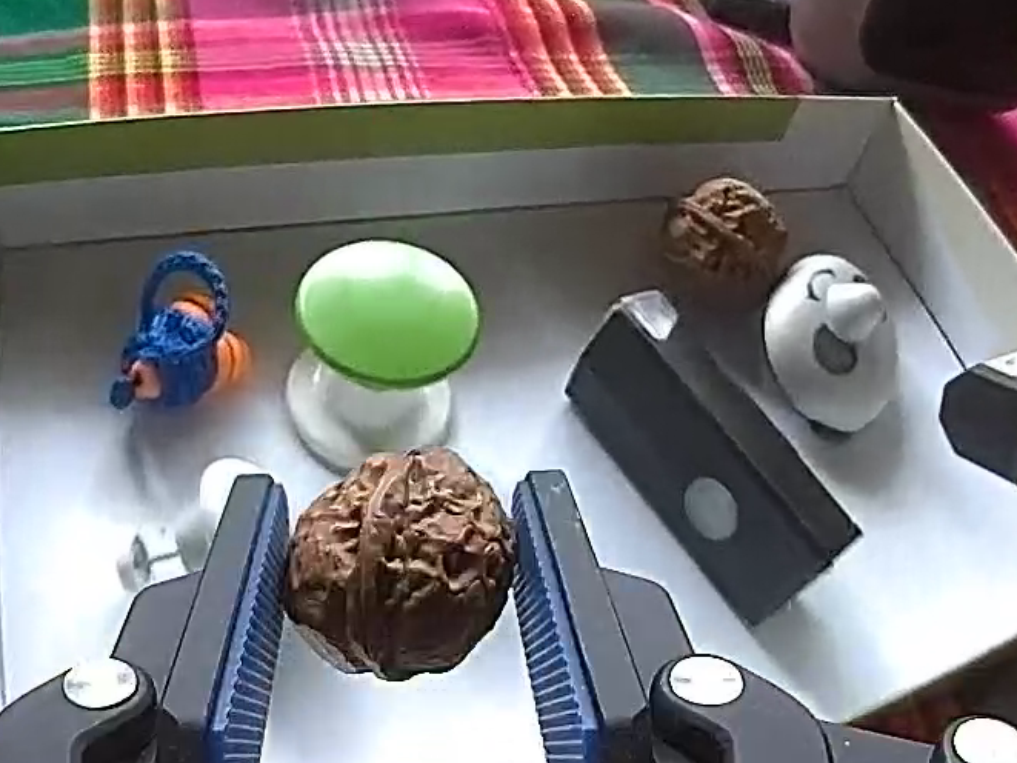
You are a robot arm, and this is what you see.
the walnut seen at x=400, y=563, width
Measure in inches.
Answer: 1.1 inches
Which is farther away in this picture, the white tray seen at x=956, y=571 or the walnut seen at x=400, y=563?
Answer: The white tray
